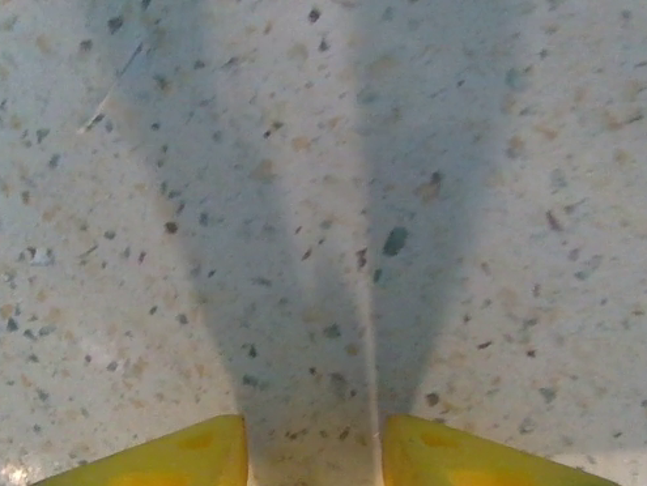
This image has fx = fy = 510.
<question>Please report the distance between the lens and the spot at column 123, row 37.</question>
<answer>9.3 cm</answer>
<question>please estimate depth for the spot at column 452, row 22</question>
<answer>8.6 cm</answer>
<question>please estimate depth for the spot at column 454, row 25</question>
<answer>8.6 cm</answer>
<question>camera to the spot at column 107, row 154 distance pls</question>
<answer>9.5 cm</answer>
<question>Looking at this photo, what's the depth of the spot at column 114, row 437?</question>
<answer>10.1 cm</answer>
